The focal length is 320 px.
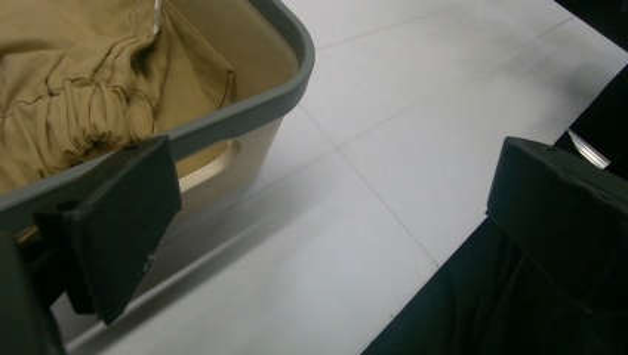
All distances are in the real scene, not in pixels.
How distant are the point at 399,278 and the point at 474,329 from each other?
0.117 meters

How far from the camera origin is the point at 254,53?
0.176 m

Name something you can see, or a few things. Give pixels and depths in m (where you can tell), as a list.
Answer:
- bin [259, 136]
- cloth [73, 89]: 0.144 m

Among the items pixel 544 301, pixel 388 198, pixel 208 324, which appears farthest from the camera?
pixel 544 301

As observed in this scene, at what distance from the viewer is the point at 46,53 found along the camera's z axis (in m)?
0.152

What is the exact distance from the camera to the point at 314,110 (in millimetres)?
245

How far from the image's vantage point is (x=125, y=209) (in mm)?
66

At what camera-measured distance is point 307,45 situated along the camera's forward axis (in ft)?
0.468

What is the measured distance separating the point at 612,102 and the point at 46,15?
5.509 ft

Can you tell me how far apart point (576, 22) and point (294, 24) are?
0.584m

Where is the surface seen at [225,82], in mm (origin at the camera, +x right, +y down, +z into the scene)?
(-54, -60, 202)

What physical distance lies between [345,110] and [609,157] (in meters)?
1.574

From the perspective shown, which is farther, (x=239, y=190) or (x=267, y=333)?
(x=239, y=190)

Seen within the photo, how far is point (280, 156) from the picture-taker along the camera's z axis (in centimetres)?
21.4

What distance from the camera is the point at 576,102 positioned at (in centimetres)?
37.6

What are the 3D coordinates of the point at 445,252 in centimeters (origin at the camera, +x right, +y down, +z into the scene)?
(8.9, 5.1, 21.4)

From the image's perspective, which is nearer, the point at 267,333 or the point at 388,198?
the point at 267,333

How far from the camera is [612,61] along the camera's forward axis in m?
0.464
